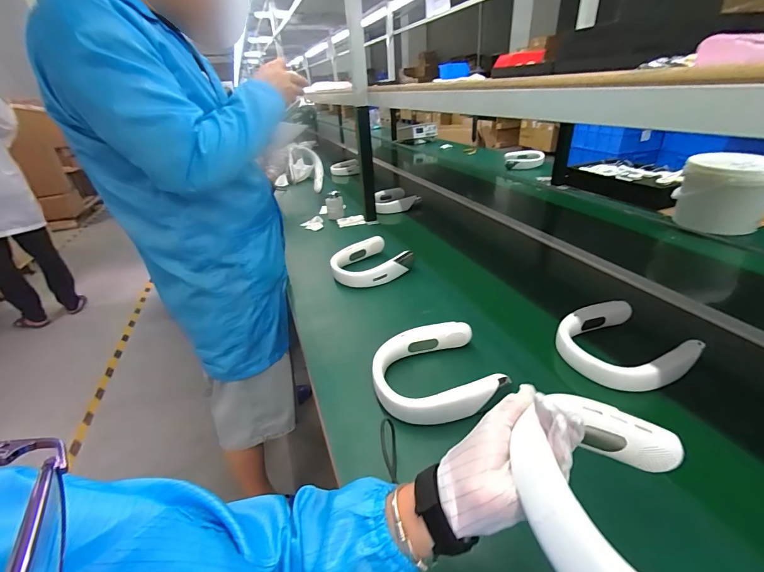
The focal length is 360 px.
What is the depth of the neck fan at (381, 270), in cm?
98.2
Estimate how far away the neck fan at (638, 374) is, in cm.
63.8
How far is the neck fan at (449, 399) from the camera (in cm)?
60.6
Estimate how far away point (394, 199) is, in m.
1.516
